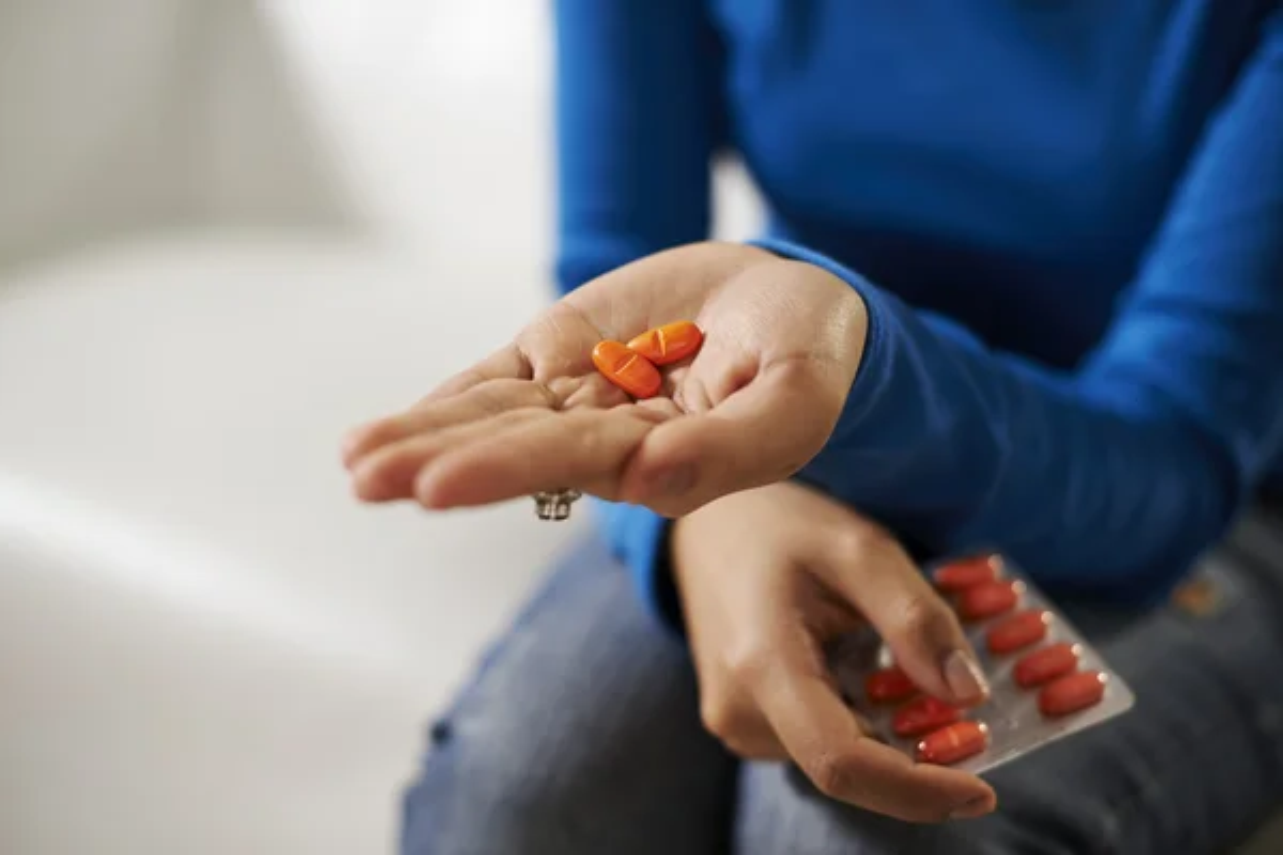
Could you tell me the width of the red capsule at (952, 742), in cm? around 0.9 cm
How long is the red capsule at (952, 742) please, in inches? around 0.7 in
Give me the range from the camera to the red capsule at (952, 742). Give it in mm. around 474 mm
